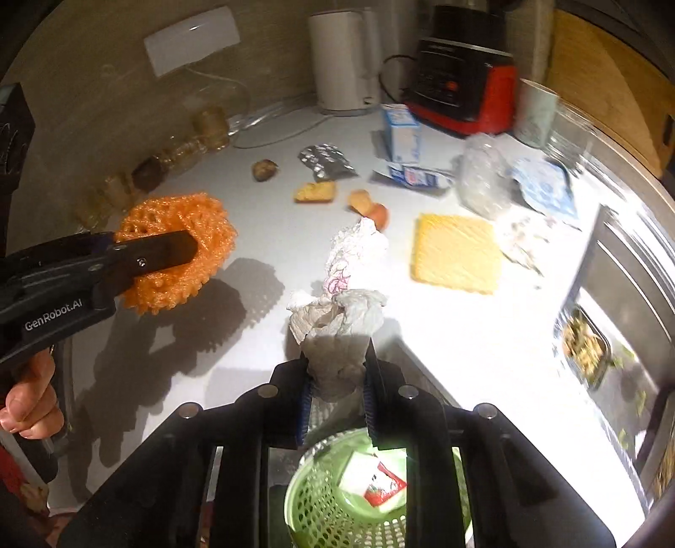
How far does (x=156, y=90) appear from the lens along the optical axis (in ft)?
1.095

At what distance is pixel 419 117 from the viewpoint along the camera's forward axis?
454mm

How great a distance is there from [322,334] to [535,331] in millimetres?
215

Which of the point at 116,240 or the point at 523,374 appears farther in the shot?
the point at 523,374

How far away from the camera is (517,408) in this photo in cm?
15.7

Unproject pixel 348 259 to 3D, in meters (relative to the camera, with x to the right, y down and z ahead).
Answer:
(0.006, -0.009, 0.129)

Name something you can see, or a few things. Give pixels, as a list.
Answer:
- red-and-white sachet [380, 485]

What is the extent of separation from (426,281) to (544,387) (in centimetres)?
15.5

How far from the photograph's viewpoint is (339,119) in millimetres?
478

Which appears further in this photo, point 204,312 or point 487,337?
point 204,312

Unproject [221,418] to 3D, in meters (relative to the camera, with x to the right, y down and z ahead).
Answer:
(-0.035, 0.043, 0.065)

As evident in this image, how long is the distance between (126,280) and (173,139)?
0.516m

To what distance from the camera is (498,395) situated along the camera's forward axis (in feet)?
0.549

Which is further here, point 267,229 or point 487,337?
point 267,229

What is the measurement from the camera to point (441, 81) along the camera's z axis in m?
0.343

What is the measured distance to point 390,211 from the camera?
0.294 meters

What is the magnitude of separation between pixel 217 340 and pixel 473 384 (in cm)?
23.1

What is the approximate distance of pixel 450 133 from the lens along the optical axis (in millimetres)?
407
